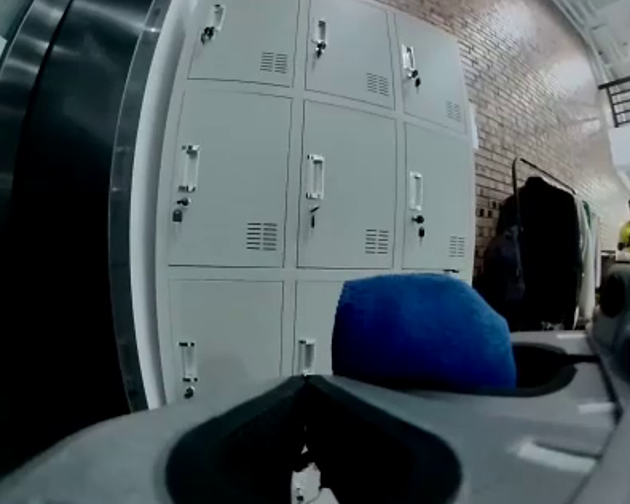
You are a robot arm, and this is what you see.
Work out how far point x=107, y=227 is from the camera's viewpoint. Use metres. About 0.305m.
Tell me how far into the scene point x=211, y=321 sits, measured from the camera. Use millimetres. About 511mm.
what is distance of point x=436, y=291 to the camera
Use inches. About 4.0in.
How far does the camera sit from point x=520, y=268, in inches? About 36.9in.
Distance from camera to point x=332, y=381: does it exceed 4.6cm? Yep.
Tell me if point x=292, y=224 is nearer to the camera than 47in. Yep.
